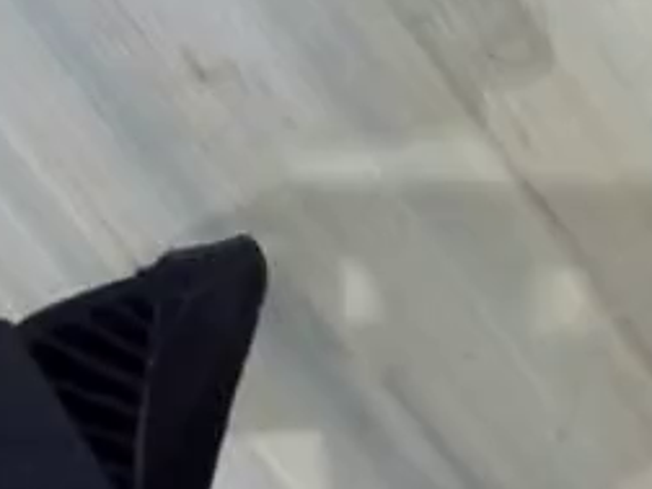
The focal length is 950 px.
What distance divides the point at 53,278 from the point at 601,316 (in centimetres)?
21.5

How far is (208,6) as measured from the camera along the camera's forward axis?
1.200 ft

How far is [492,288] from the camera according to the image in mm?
377

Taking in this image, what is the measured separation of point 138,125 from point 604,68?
0.182m

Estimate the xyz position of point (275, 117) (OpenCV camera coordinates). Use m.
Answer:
(-0.019, -0.049, 0.371)

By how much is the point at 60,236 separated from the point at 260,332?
83mm

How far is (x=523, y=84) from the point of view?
1.204 feet

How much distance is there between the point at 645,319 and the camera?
37.7cm

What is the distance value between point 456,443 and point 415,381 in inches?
1.22

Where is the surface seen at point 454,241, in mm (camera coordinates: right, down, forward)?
(51, -1, 375)

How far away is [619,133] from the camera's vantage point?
1.209 feet

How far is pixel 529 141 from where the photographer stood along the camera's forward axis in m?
0.370

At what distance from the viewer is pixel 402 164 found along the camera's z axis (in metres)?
0.372

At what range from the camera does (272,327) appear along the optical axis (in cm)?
38.1

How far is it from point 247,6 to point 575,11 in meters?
0.128

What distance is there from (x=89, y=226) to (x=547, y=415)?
0.639 feet

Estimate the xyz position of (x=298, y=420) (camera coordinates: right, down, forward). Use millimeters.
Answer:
(-10, 69, 385)

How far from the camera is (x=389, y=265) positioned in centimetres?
37.7
